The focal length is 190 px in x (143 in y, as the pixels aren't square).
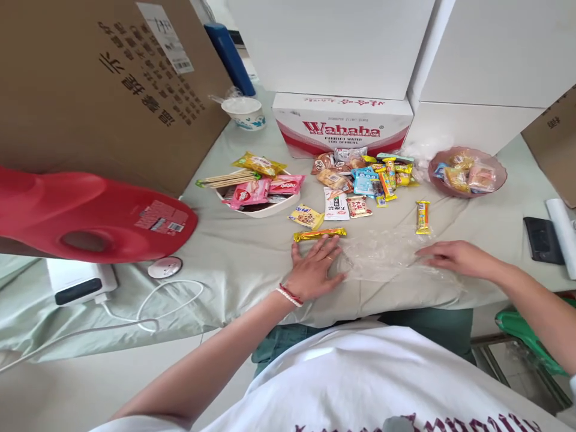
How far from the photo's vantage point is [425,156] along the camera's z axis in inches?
16.51

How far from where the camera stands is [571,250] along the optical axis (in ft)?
0.773

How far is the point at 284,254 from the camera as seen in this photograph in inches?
18.71

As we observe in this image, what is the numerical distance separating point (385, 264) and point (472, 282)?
22.2 centimetres

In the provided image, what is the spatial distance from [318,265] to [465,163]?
52.9 cm

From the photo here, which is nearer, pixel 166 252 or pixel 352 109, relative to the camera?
pixel 352 109

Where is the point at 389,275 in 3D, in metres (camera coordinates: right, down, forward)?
(0.211, 0.177, 0.371)

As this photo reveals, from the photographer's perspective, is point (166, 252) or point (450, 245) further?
point (166, 252)

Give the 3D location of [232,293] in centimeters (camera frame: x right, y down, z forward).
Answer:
(-10.1, 20.8, 46.6)

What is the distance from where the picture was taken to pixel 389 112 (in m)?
0.408

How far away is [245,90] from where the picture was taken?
0.849 m

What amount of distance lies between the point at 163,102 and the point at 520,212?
3.188ft

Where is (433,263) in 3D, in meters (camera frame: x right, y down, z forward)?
(0.266, 0.124, 0.292)

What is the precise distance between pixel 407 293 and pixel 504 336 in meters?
0.771

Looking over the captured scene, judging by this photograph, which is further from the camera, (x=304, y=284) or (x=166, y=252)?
(x=166, y=252)

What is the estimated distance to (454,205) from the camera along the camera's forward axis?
0.406m

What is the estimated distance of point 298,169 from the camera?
23.87 inches

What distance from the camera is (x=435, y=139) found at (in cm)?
42.5

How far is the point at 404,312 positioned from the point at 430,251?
0.225 meters

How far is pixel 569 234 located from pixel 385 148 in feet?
1.932

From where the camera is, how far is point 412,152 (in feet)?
1.474
